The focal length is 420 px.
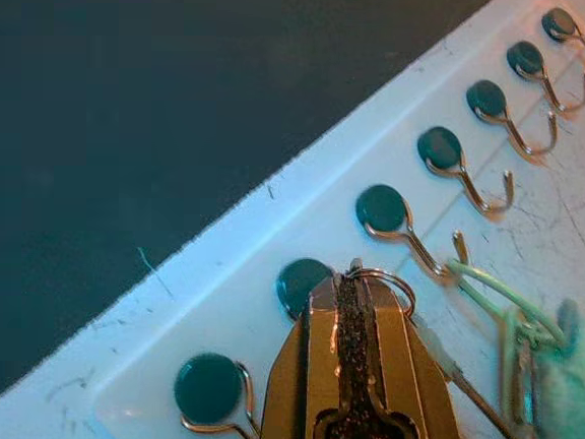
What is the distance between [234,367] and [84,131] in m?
0.089

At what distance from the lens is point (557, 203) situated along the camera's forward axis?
0.188 m

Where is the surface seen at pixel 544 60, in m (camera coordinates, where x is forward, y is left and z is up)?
(0.216, -0.132, 0.084)

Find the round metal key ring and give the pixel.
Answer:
[390,280]

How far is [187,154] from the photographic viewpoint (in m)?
0.141

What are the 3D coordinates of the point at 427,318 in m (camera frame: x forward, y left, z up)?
(0.148, -0.048, -0.035)

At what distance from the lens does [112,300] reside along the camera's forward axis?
121 millimetres

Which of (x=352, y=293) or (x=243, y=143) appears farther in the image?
(x=243, y=143)

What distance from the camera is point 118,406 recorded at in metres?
0.113

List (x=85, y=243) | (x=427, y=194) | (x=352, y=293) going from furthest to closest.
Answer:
(x=427, y=194) → (x=85, y=243) → (x=352, y=293)

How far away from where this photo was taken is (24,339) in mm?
112

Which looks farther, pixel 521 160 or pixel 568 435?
pixel 521 160

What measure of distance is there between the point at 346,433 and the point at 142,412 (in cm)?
7.1

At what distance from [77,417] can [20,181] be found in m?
0.071

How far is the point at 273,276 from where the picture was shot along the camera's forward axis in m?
0.137

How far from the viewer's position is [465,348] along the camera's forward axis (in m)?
0.149

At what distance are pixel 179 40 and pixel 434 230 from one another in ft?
0.399

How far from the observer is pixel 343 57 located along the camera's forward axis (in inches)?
6.91
